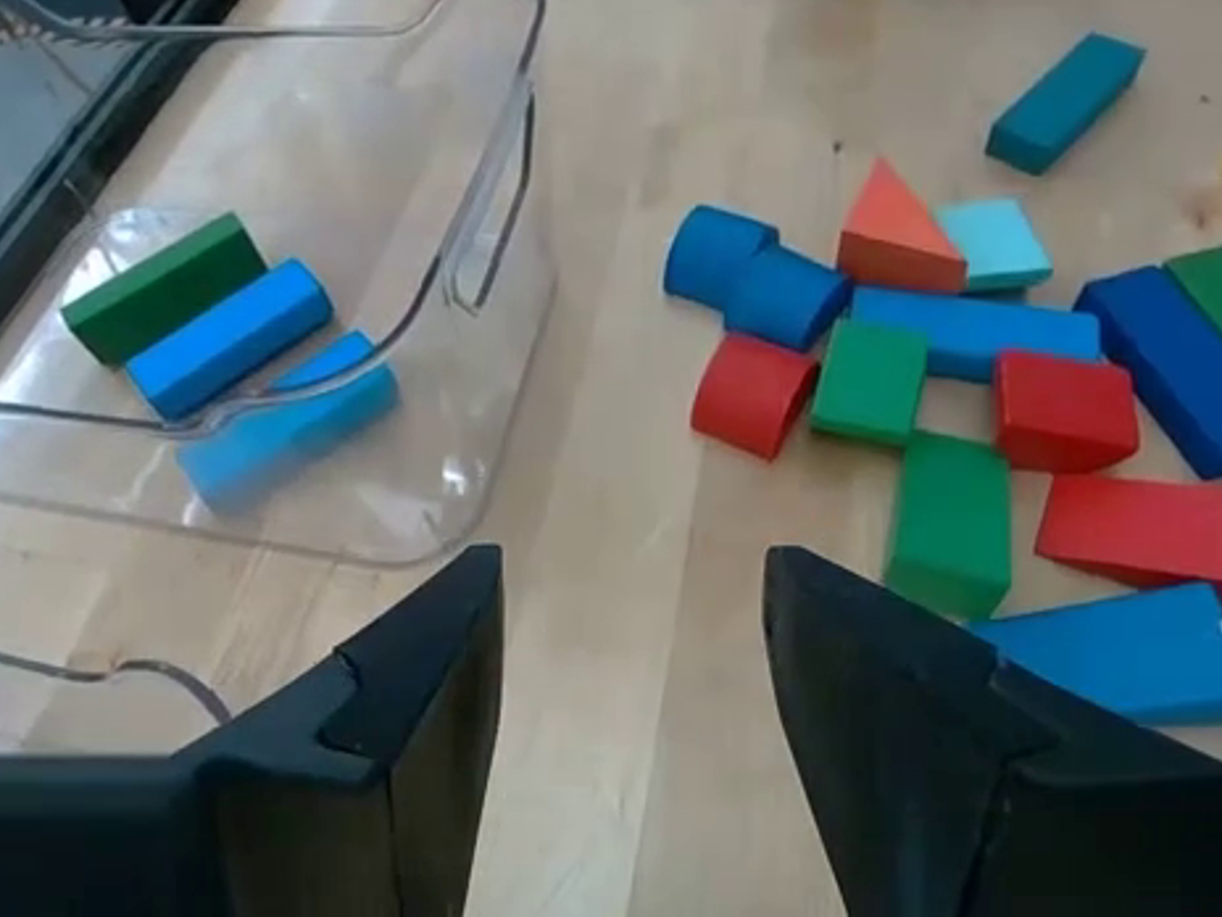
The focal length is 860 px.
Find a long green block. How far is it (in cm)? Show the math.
Position in the image: (140, 306)
Edge pixels: (80, 342), (248, 242)
Apparent span = sqrt((248 - 80)^2 + (342 - 242)^2) = 196 px
Real span: about 7.2 cm
Distance from the camera = focal length * real span / apparent span = 860 * 7.2 / 196 = 31.6 cm
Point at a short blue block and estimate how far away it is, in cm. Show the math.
Position in the image: (275, 309)
Edge pixels: (146, 397), (317, 283)
Apparent span = sqrt((317 - 146)^2 + (397 - 283)^2) = 206 px
Real span: about 7.2 cm
Distance from the camera = focal length * real span / apparent span = 860 * 7.2 / 206 = 30.1 cm
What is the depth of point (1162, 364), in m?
0.252
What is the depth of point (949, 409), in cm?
26.9
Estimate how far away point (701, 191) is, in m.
0.342
